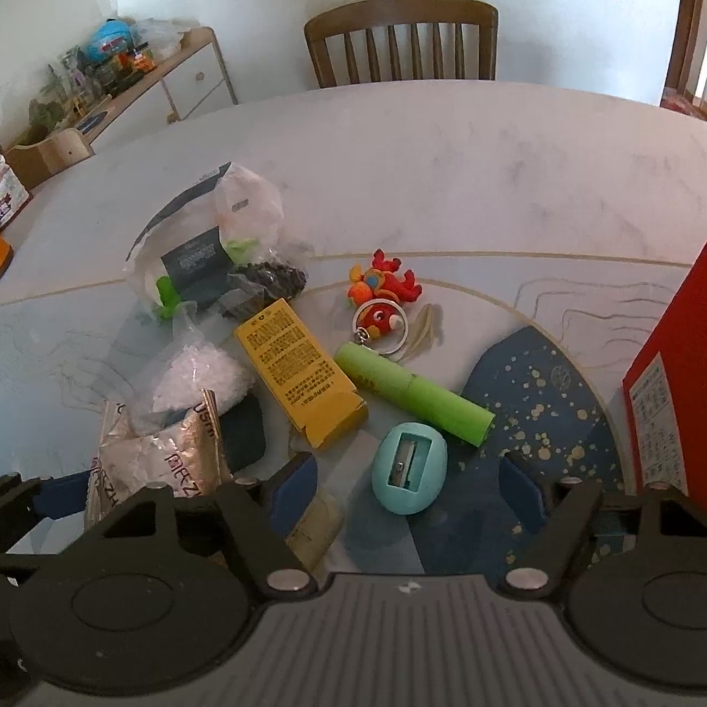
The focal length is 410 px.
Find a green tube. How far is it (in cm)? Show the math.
Position in the image: (419, 396)
Opposite edges: (403, 409), (420, 377)
Size in the image = √((420 − 403)² + (409 − 377)²) = 36 px
Real size ≈ 1.6 cm
Depth = focal length × real size ÷ size in the image = 410 × 1.6 ÷ 36 = 18.2 cm
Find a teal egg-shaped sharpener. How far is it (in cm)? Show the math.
Position in the image: (410, 460)
Opposite edges: (409, 422), (409, 514)
Size in the image = 514 − 422 = 92 px
Real size ≈ 3.9 cm
Depth = focal length × real size ÷ size in the image = 410 × 3.9 ÷ 92 = 17.4 cm
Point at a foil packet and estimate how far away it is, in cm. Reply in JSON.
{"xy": [184, 455], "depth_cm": 14.6}
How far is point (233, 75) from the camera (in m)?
0.887
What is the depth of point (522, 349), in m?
0.207
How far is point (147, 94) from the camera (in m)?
0.581
